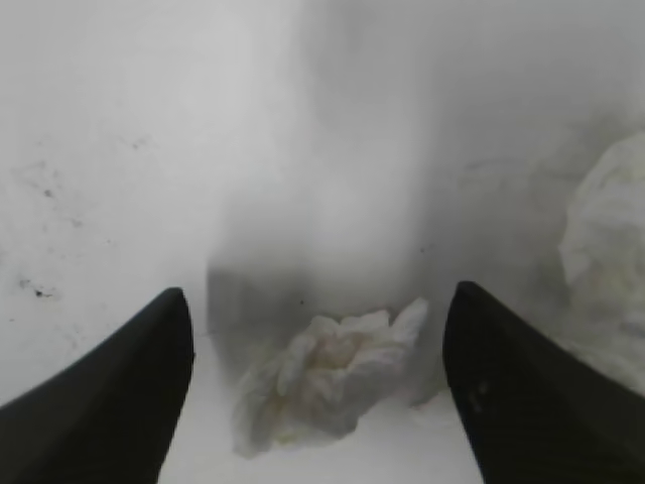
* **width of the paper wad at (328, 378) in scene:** 47mm
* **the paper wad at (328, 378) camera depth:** 127mm
